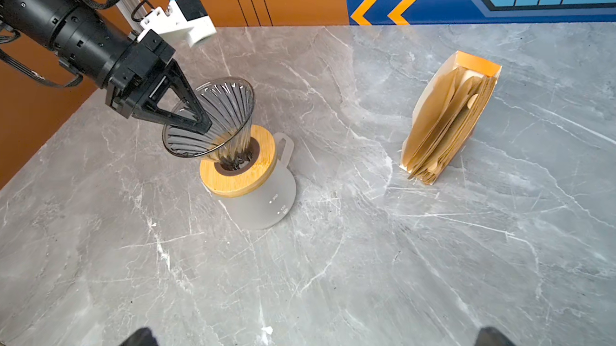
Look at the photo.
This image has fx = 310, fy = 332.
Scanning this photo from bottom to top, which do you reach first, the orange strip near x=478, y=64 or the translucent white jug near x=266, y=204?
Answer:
The translucent white jug
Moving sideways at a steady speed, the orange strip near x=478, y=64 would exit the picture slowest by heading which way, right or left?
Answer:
Left
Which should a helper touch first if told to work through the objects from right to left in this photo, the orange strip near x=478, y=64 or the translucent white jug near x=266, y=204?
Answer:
The orange strip
